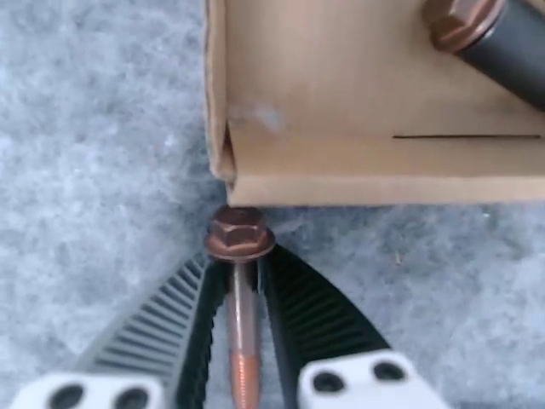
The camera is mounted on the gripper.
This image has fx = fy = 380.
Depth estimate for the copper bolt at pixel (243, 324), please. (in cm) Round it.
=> I'd estimate 12 cm.
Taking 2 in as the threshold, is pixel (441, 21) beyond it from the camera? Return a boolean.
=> true
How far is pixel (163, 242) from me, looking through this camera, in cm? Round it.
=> That's 12 cm.
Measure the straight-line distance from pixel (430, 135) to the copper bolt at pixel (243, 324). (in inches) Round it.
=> Somewhere around 3 in.
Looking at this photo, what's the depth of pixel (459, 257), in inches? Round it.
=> Maybe 5 in.
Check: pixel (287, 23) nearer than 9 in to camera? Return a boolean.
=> true
